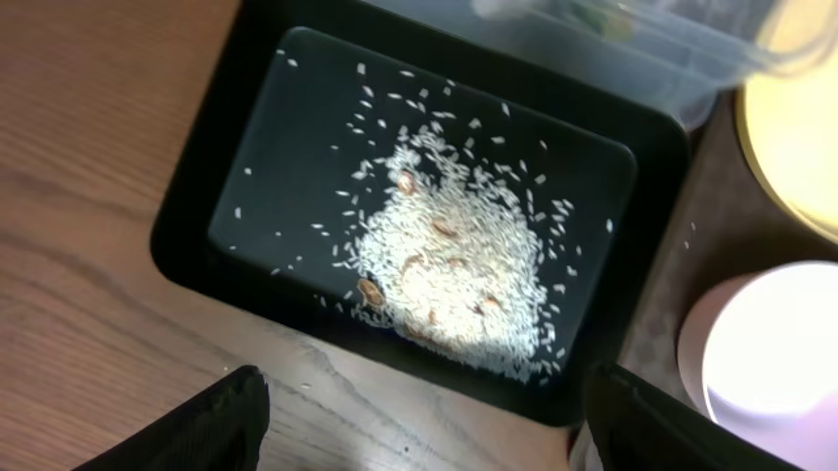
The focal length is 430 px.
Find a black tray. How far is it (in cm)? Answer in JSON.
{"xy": [199, 266], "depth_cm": 26.9}
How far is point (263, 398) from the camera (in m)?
0.100
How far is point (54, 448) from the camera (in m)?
0.282
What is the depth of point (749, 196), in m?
0.273
